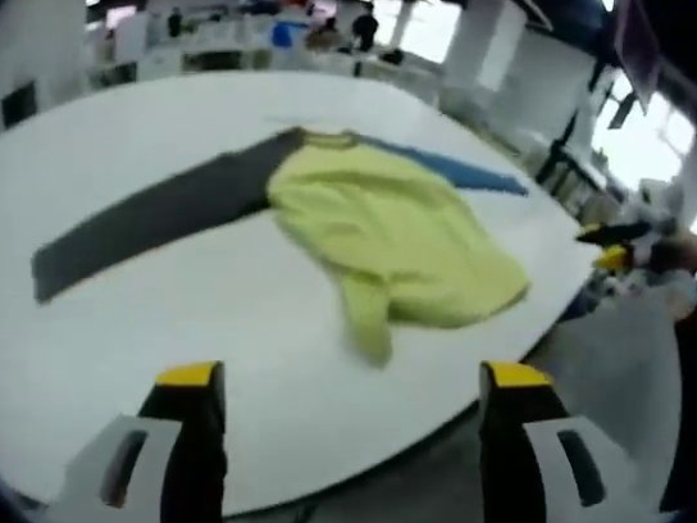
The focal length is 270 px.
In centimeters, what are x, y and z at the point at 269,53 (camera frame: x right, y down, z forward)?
(-70.1, -181.3, 180.7)

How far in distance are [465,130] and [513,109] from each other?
441.3 cm

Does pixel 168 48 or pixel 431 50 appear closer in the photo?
pixel 168 48

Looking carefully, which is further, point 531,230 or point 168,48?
point 168,48

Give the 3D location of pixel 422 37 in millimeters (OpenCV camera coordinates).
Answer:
(1514, -4559, 4048)

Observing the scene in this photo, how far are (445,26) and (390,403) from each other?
235.12 inches

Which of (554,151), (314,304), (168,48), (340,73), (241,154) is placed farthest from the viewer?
(340,73)

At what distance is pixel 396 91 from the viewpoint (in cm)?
102.8

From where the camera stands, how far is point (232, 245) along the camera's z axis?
0.834 feet

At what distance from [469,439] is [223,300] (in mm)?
241

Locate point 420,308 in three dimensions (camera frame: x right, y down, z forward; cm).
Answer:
(6.7, 4.4, 24.4)

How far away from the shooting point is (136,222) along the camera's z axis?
0.764 feet

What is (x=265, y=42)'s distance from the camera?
172.5 centimetres

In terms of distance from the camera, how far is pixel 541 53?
8.924ft

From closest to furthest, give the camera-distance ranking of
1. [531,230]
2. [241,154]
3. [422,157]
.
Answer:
[241,154], [531,230], [422,157]

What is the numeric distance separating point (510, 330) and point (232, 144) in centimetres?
48.0

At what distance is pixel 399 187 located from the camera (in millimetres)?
378

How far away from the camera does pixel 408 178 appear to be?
387mm

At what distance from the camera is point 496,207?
0.464 m

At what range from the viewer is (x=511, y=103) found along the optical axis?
365.7 cm

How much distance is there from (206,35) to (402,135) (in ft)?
6.882

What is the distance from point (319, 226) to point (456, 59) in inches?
187.54
